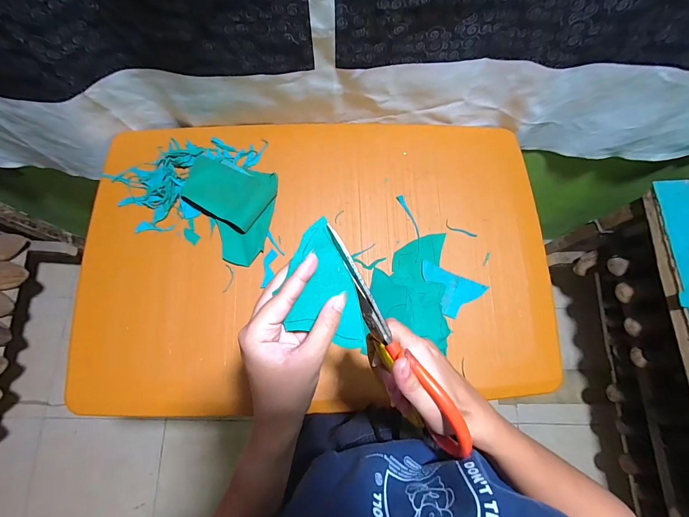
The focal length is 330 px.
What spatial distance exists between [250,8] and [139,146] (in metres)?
0.35

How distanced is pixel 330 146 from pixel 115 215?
0.38 meters

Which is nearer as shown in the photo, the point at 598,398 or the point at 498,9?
the point at 498,9

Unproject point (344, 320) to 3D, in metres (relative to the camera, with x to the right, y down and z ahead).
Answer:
(0.000, 0.048, 0.260)

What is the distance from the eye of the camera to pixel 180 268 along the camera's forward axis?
1.740 ft

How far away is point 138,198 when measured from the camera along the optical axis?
0.56 metres

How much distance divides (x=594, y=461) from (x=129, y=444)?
5.055 ft

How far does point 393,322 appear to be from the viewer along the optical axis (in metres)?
0.31

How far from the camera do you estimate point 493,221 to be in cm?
57.7

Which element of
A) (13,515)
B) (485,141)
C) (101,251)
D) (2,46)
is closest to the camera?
(2,46)

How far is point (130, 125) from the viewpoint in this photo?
59.0cm

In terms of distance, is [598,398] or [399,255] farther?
[598,398]

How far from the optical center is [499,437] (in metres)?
0.28

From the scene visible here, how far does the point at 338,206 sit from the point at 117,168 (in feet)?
1.28

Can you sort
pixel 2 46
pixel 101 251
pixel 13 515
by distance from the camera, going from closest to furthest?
1. pixel 2 46
2. pixel 101 251
3. pixel 13 515

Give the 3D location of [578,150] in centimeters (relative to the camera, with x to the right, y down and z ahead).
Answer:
(46.7, -21.6, 66.8)

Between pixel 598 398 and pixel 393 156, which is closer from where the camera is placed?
pixel 393 156

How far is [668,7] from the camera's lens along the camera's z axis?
1.269ft

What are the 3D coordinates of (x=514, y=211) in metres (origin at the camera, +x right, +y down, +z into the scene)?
(0.294, -0.081, 0.578)

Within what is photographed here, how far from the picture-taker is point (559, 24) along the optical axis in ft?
1.36

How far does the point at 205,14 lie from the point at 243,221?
0.893ft

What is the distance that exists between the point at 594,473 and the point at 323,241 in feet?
4.74

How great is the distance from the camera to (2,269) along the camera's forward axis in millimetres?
949
